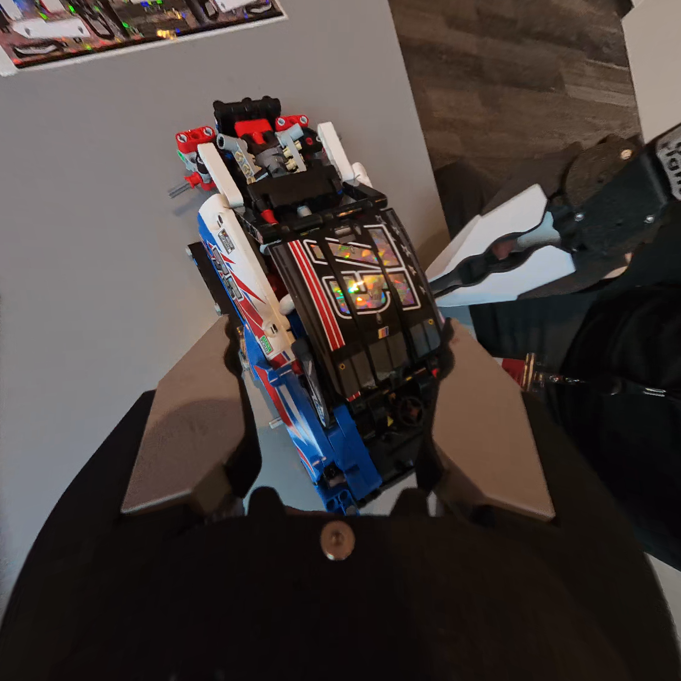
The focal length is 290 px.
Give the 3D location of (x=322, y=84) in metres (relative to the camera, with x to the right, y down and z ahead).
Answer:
(-0.015, -0.212, 0.237)

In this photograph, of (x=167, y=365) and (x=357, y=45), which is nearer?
(x=167, y=365)

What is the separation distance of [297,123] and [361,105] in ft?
0.31

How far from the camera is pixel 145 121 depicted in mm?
191

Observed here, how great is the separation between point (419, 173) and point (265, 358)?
21.7 centimetres

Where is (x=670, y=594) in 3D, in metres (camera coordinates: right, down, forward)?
(1.332, 1.026, 1.153)

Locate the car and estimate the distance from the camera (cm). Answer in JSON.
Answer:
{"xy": [353, 294], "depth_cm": 14.3}

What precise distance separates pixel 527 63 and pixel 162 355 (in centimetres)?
216.0

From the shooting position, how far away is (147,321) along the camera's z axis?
0.17 metres

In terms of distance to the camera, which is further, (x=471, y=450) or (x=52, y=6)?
(x=52, y=6)

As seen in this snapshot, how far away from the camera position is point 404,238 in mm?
160

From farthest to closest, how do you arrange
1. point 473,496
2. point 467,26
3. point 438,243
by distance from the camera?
point 467,26 → point 438,243 → point 473,496

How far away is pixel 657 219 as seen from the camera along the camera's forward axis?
0.18 m

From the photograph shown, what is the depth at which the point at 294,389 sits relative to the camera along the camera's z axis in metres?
0.15

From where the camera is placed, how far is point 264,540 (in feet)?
0.16

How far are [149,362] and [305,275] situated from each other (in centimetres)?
11.4

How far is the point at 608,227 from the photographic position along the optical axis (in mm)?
187

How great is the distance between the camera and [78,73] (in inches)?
7.18
